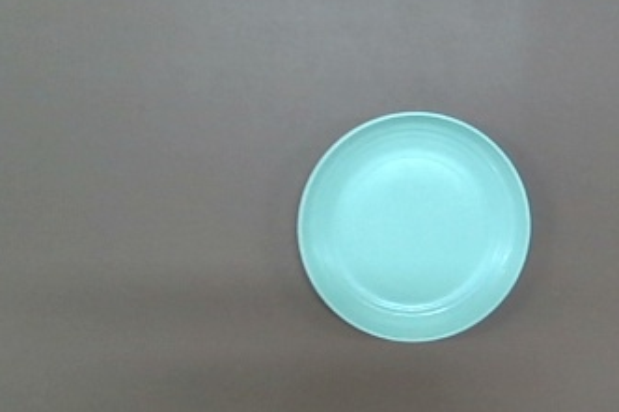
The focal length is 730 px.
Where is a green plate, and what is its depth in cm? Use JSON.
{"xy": [414, 204], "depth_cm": 63.0}
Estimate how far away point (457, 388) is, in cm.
66.2
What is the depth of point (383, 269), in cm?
63.4
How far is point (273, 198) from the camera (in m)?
0.63
